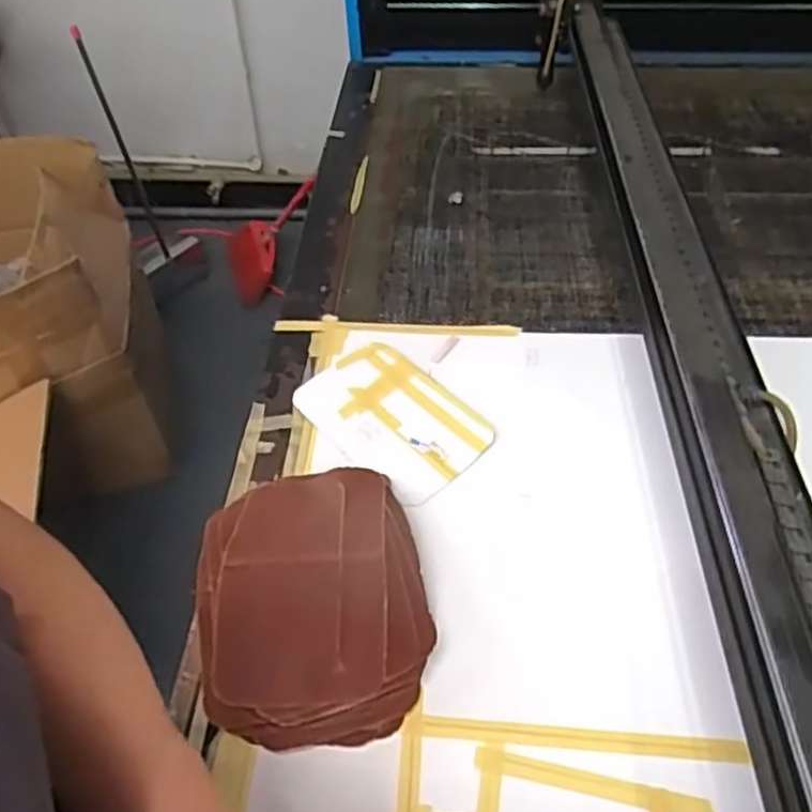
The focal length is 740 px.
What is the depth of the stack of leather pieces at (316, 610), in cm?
61.4
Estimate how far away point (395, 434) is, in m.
0.786
